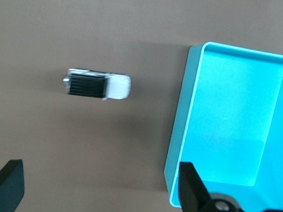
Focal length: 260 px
Distance of the bin located at (181, 132) from the lens?
[1] 137 cm
[2] 31 cm
[3] 51 cm
[4] 83 cm
3
Should the end effector go left or right so it's aligned with the bin located at (181, 132)?
[1] right
[2] left
1
